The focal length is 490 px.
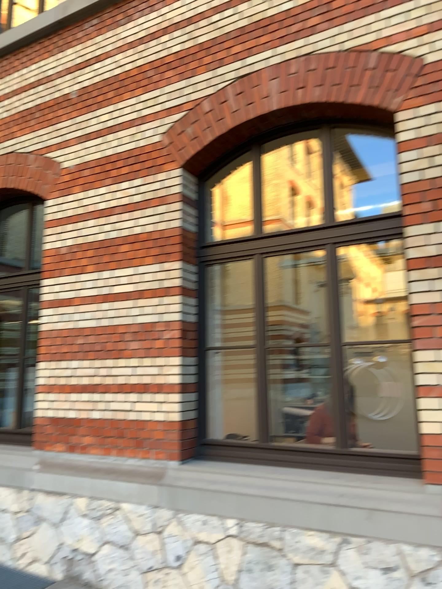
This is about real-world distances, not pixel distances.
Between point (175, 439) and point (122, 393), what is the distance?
622 millimetres

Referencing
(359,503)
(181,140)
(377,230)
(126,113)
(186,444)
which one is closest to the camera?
(359,503)

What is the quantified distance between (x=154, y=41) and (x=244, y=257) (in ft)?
7.19

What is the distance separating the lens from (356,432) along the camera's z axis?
386 cm

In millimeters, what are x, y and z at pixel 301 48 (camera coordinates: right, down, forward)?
(613, -1803, 3666)

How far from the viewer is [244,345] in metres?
4.32

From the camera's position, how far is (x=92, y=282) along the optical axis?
435 centimetres

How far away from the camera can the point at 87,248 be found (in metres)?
4.44

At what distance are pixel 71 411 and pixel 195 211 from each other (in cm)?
205

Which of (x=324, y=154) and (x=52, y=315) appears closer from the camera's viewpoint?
(x=324, y=154)

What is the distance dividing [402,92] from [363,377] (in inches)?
86.5

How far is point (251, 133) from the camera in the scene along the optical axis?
13.0ft

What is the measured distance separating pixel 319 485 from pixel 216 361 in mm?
1576

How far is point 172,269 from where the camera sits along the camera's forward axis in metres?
3.96

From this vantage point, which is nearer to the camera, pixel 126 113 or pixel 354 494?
pixel 354 494

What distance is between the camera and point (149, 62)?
445 cm

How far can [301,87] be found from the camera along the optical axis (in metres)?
3.63

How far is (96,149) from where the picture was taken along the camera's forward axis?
458 centimetres

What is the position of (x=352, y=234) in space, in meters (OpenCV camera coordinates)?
(0.96, -0.39, 3.54)

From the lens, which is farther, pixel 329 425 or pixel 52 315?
pixel 52 315

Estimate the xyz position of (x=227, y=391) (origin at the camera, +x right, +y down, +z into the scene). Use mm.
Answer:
(70, 910, 4309)

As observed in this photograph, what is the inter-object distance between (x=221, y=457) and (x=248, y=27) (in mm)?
3383

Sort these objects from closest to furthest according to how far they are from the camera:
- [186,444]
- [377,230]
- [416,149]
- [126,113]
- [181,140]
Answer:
[416,149]
[377,230]
[186,444]
[181,140]
[126,113]
